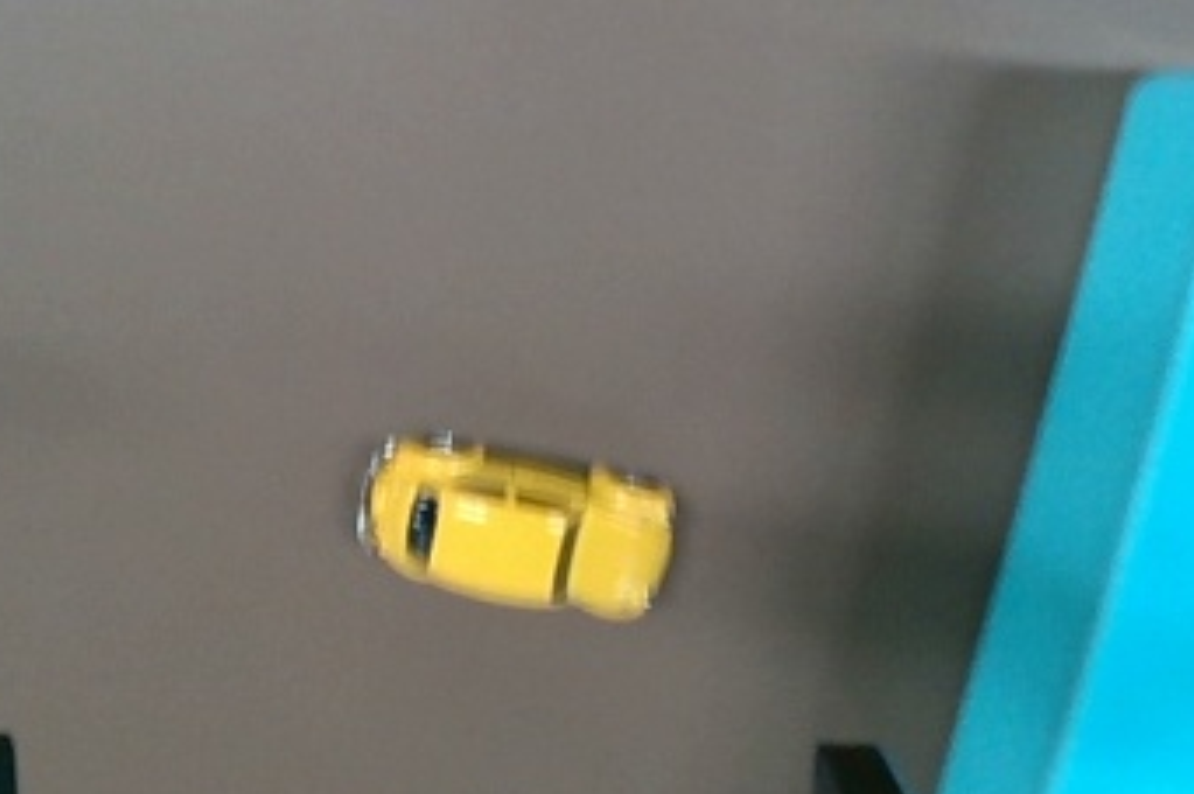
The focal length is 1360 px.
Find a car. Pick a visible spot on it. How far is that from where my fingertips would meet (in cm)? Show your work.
Where the fingertips would meet: pixel (426, 774), depth ≈ 16.4 cm
Car: pixel (495, 522), depth ≈ 45.2 cm
Ahead = object depth − fingertip depth = 45.2 − 16.4 = 28.8 cm
Right of the fingertips ≈ 0.4 cm
Down from the fingertips ≈ 2.1 cm
Straight-line distance = √(ahead² + right² + down²) = √(28.8² + 0.4² + 2.1²) = 28.9 cm
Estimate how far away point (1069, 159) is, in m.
0.455
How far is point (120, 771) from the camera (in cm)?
51.5
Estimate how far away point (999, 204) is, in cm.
45.9
